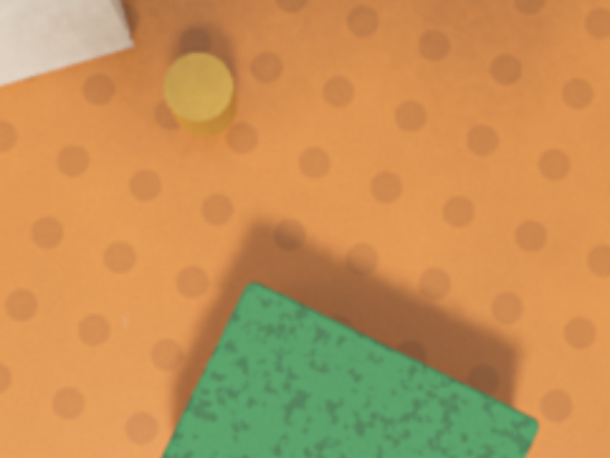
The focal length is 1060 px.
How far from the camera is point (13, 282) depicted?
13.94 inches

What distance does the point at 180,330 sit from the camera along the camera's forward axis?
353mm

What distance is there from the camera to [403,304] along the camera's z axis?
35.5cm

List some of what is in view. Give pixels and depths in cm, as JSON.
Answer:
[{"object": "cylinder", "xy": [201, 94], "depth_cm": 33.7}, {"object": "sponge", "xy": [350, 446], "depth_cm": 30.9}]

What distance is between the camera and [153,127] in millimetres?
361

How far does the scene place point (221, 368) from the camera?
312 mm

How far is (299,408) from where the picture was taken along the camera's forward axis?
310 millimetres

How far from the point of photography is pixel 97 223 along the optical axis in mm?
357

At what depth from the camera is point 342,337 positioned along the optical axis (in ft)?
1.03
